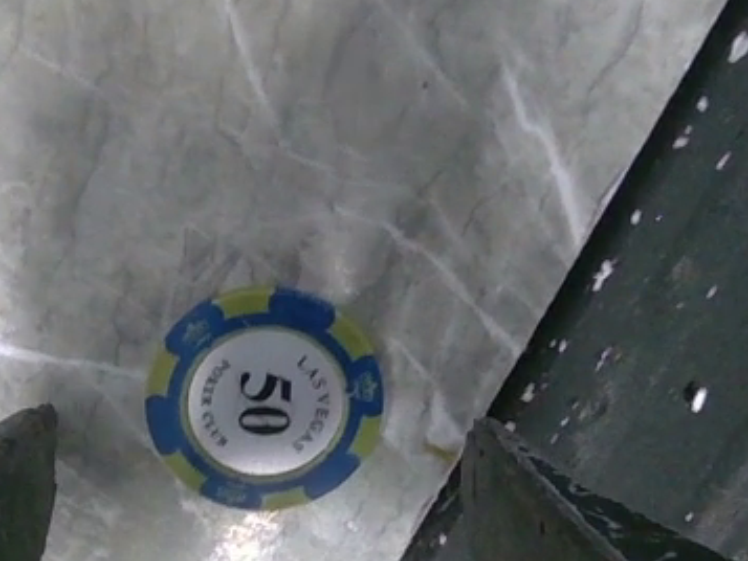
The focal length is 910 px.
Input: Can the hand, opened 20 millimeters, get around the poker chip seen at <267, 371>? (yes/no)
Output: No
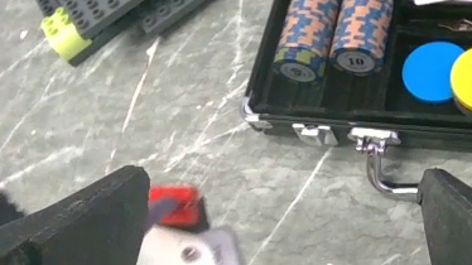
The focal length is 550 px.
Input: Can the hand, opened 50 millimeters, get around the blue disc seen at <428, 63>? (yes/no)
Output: Yes
